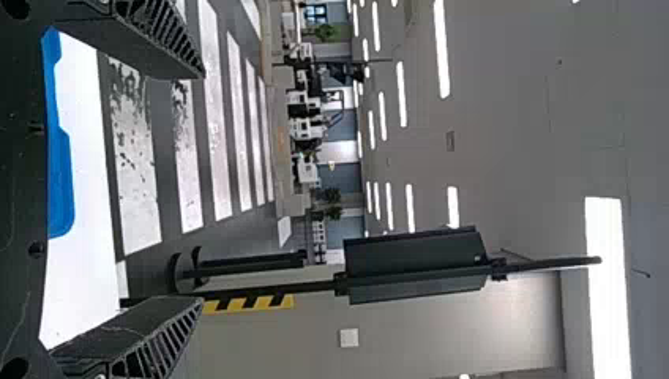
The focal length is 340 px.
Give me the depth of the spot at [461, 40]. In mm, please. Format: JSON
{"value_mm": 3687}
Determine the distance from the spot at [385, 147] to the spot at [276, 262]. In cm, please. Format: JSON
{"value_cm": 651.3}
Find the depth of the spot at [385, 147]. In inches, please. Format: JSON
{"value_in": 336.1}
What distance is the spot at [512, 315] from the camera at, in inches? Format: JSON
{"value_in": 93.6}
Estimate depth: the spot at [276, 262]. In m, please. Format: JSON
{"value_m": 2.433}
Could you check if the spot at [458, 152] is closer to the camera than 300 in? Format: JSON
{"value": true}
